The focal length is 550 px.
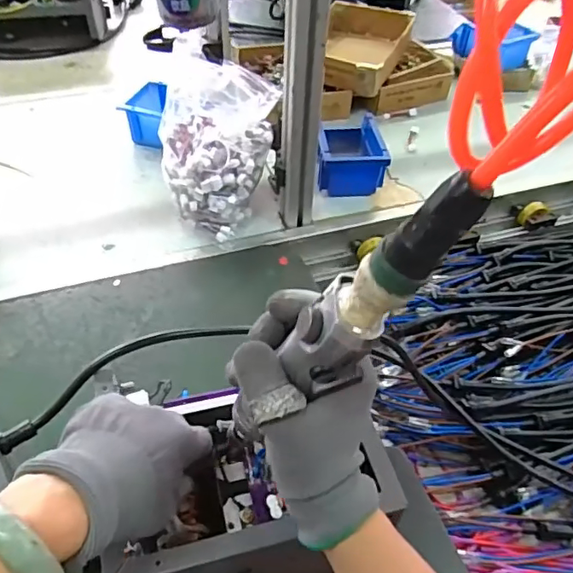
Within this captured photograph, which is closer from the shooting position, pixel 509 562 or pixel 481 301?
pixel 509 562

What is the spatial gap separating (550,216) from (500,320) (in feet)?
0.879

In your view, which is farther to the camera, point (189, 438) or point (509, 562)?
point (509, 562)

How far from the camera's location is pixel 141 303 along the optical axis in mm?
711

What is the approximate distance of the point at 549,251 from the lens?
84.6cm

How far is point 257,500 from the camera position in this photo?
1.350 feet

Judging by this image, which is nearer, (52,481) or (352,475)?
(52,481)

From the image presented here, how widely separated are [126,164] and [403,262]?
778mm

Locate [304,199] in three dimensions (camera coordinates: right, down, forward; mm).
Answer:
(26, -123, 782)

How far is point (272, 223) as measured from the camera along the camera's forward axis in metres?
0.816

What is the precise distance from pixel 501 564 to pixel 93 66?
1.159m

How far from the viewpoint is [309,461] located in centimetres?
30.6

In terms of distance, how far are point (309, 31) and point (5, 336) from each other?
1.654ft

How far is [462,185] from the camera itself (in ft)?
0.692

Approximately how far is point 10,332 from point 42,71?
27.91 inches

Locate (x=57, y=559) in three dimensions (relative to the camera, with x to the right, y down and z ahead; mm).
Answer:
(-115, 137, 276)

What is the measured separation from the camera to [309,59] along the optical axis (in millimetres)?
635

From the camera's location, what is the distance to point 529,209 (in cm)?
89.3

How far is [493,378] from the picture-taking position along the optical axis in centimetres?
69.9

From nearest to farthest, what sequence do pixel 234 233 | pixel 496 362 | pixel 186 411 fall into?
1. pixel 186 411
2. pixel 496 362
3. pixel 234 233

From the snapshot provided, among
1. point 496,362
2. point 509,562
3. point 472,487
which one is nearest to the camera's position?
point 509,562

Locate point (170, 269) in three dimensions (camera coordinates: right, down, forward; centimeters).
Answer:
(-15.9, -2.4, 75.0)

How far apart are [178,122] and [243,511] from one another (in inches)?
21.19
